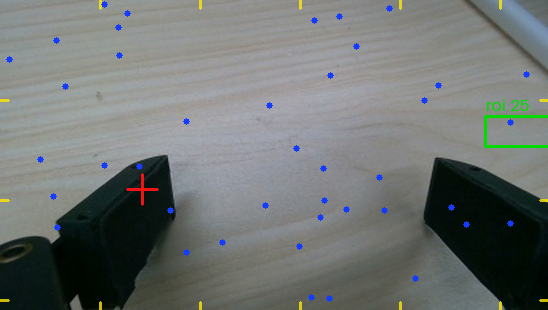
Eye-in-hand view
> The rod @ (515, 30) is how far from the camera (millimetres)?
155
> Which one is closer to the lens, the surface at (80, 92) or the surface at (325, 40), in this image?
surface at (80, 92)
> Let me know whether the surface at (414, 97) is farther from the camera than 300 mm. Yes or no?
no
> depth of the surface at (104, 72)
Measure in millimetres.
136
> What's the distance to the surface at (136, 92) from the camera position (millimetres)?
132
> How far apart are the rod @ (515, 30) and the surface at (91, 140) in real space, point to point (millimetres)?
226
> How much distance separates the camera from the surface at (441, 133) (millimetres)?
133
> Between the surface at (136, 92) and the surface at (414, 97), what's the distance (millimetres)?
136
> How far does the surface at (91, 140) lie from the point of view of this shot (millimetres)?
121
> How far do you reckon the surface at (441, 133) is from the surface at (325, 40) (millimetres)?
76
